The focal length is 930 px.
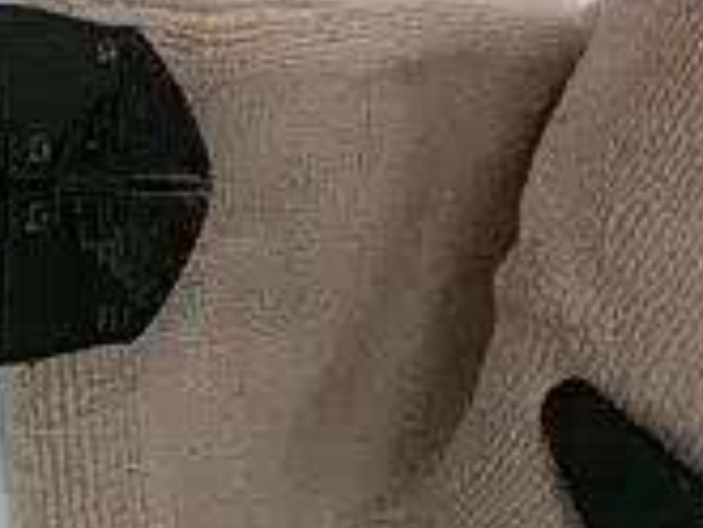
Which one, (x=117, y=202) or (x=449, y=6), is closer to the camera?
(x=117, y=202)

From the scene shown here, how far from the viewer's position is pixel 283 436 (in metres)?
0.23

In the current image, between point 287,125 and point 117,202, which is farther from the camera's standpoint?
point 287,125

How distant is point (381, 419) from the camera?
248mm

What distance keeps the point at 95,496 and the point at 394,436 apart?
0.08 m

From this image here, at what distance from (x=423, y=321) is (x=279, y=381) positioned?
42mm

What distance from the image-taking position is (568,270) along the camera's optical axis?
0.596 ft

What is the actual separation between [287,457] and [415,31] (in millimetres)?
109

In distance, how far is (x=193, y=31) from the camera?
19.1 centimetres

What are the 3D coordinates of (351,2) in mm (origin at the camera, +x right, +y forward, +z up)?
(0, 211, 60)

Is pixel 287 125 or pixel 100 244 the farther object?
pixel 287 125

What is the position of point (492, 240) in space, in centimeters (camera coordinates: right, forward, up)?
(3.9, 25.2, 0.6)

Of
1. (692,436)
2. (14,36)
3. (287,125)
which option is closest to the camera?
(14,36)

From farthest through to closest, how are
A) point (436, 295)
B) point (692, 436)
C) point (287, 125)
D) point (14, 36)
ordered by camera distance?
point (436, 295), point (287, 125), point (692, 436), point (14, 36)

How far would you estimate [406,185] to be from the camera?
0.767 feet

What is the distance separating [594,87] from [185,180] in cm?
8.5

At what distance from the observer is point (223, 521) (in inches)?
9.02

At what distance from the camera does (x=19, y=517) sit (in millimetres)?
203

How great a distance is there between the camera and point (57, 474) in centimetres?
20.2

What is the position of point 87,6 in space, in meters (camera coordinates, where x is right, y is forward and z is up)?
(-0.049, 0.180, 0.049)

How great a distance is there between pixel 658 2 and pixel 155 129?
0.10 m

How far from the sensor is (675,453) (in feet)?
0.57

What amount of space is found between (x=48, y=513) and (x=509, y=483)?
0.306ft
